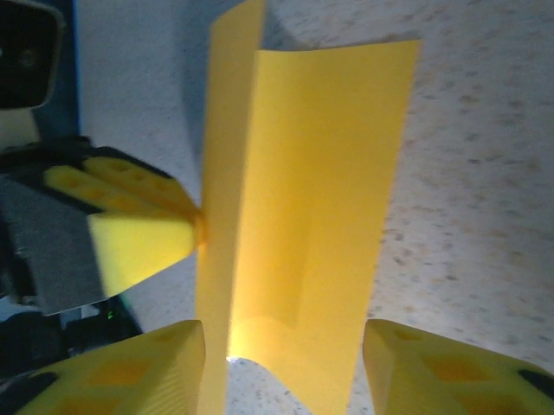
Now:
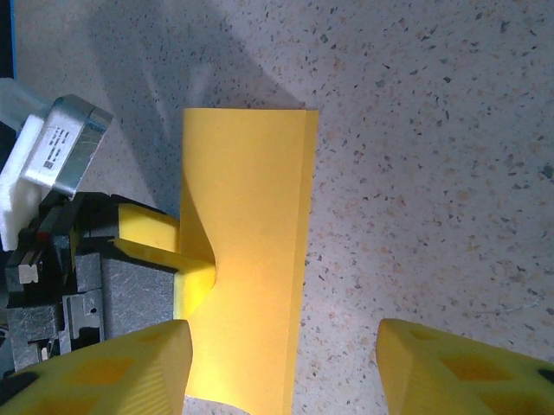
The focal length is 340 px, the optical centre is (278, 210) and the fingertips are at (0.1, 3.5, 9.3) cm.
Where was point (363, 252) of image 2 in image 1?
[464, 234]
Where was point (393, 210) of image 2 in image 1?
[516, 178]
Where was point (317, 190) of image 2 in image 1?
[402, 150]
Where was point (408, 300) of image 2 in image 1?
[526, 302]
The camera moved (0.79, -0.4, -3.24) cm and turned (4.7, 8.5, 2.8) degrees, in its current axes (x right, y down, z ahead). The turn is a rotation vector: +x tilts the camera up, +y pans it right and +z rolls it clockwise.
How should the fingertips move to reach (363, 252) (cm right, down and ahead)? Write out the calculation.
Match in image 1: (464, 234)
Lens distortion: small
Without the rotation = (464, 234) rotated by (-4.7, -8.5, -2.8) degrees = (406, 252)
Disparity in x = 406 - 363 = 43 px
Pixels from centre = 406 - 278 = 128 px
Depth = (focal length · move right - pixels from centre · move ahead) / disparity = (340 · 0.79 - 128 · (-3.24)) / 43 = (268.6 - (-414.72)) / 43 = 683.32 / 43 = 15.9 cm
Right of the camera = (x - centre x) · depth / focal length = (363 - 278) · 15.9 / 340 = 4.0 cm
Down from the camera = (y - centre y) · depth / focal length = (252 - 210) · 15.9 / 340 = 2.0 cm
Offset = (right, down, depth) - fingertips = (4.0, 2.0, 15.9) - (0.1, 3.5, 9.3) = (3.9, -1.5, 6.6) cm
Would closing now pinch that exact spot? no
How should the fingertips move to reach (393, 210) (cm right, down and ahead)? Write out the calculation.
Match in image 1: (516, 178)
Lens distortion: small
Without the rotation = (516, 178) rotated by (-4.7, -8.5, -2.8) degrees = (445, 198)
Disparity in x = 445 - 393 = 52 px
Pixels from centre = 445 - 278 = 167 px
Depth = (focal length · move right - pixels from centre · move ahead) / disparity = (340 · 0.79 - 167 · (-3.24)) / 52 = (268.6 - (-541.08)) / 52 = 809.68 / 52 = 15.6 cm
Right of the camera = (x - centre x) · depth / focal length = (393 - 278) · 15.6 / 340 = 5.3 cm
Down from the camera = (y - centre y) · depth / focal length = (210 - 210) · 15.6 / 340 = 0.0 cm
Offset = (right, down, depth) - fingertips = (5.3, 0.0, 15.6) - (0.1, 3.5, 9.3) = (5.2, -3.5, 6.3) cm
Would closing now pinch that exact spot? no
